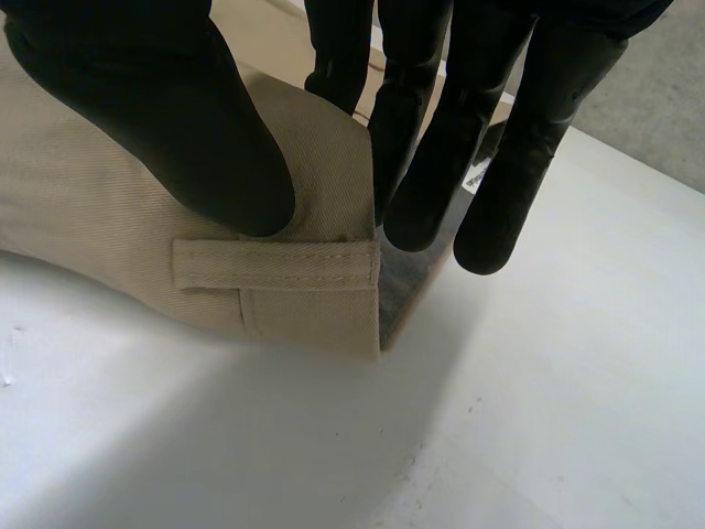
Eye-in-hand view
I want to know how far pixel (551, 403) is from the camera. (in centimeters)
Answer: 17.2cm.
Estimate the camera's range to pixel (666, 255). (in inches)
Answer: 12.9in.
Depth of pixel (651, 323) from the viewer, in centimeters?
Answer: 24.2cm.
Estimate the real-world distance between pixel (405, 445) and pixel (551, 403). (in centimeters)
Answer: 7.1cm.
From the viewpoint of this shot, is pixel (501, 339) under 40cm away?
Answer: Yes.
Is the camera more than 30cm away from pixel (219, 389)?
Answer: No.
